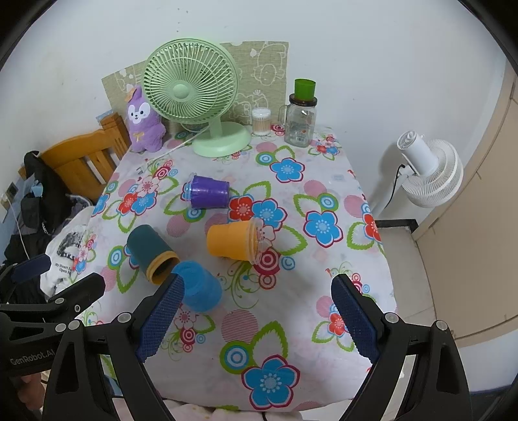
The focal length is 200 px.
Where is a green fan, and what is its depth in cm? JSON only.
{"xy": [189, 78], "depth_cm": 28.8}
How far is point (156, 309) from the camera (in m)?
0.078
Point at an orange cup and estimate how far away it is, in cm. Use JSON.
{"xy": [234, 240], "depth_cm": 29.4}
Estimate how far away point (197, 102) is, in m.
0.343
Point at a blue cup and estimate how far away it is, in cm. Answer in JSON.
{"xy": [204, 291], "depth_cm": 24.8}
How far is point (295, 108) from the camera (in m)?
0.438
